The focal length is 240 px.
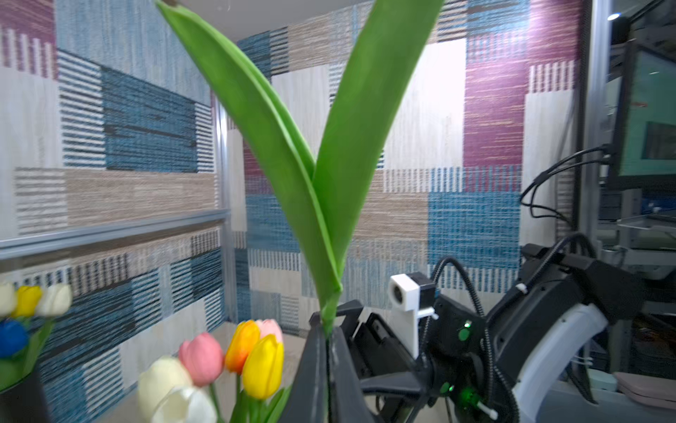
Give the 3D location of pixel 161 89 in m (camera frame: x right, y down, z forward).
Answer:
(-0.454, -0.301, 0.661)

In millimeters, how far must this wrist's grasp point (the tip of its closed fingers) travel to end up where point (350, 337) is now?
284

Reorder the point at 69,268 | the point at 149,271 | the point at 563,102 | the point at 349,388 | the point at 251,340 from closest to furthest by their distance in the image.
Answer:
the point at 349,388 → the point at 251,340 → the point at 69,268 → the point at 563,102 → the point at 149,271

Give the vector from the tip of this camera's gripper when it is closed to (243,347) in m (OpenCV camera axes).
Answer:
(-0.076, 0.076, 0.131)

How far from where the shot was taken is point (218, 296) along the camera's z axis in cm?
88.1

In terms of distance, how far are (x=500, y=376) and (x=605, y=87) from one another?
0.595 m

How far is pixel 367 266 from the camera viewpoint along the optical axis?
732 millimetres

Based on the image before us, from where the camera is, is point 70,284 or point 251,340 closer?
point 251,340

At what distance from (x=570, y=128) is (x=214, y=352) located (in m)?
0.800

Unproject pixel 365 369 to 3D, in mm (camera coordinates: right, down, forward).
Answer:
(52, 198, 303)

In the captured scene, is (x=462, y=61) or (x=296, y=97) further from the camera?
(x=296, y=97)

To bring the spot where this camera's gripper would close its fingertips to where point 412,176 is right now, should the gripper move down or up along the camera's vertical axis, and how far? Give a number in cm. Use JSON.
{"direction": "up", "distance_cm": 12.5}

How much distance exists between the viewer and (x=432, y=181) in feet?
2.125

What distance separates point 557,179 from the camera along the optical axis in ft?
1.824

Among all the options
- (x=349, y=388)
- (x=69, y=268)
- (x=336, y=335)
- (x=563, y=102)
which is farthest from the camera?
(x=563, y=102)

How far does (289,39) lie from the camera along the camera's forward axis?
74.5cm

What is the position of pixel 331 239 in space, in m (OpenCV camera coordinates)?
(0.002, 0.011, 0.084)

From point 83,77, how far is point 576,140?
3.582ft

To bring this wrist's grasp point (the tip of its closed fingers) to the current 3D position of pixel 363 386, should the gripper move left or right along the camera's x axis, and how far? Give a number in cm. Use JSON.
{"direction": "right", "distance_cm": 3.8}

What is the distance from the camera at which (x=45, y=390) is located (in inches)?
18.26

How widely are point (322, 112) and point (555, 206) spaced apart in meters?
0.641

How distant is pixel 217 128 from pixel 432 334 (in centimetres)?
85.9

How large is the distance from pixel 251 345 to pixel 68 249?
53.6 cm

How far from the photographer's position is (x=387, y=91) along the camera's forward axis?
0.065 metres

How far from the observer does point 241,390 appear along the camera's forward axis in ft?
0.716

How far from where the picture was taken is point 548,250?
14.29 inches

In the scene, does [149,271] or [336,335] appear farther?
[149,271]
